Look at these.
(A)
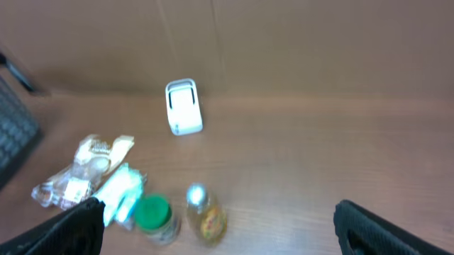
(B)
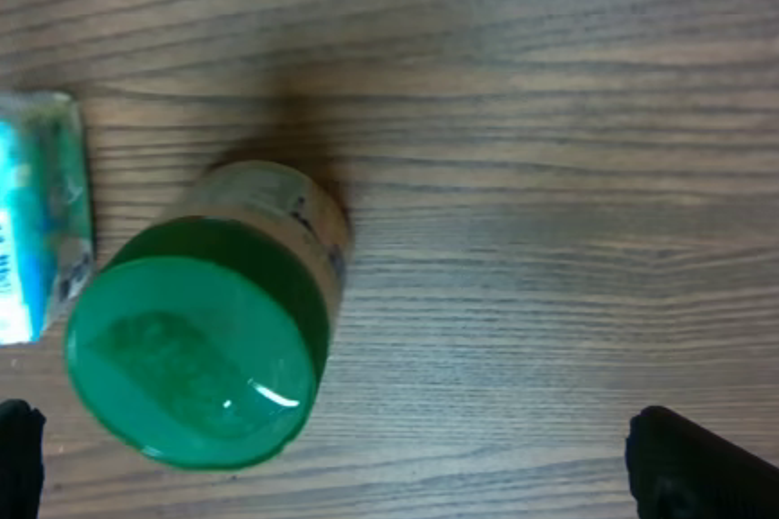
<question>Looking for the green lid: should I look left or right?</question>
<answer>left</answer>
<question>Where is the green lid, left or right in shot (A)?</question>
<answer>left</answer>
